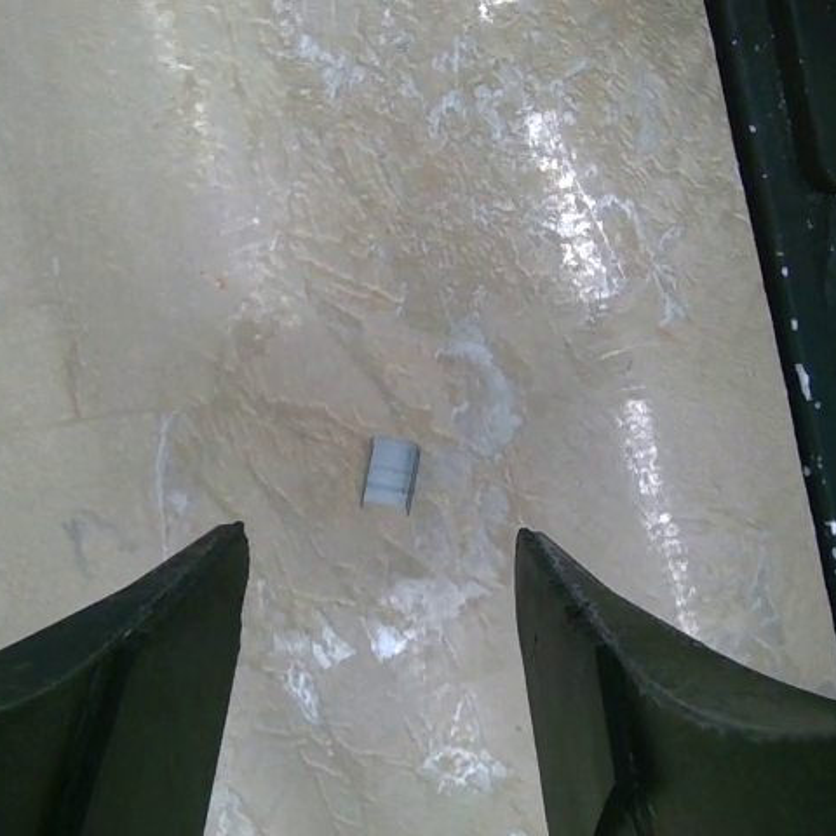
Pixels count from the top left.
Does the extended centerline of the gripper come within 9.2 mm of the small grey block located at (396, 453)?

No

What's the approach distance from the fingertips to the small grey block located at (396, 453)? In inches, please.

Approx. 1.7 in

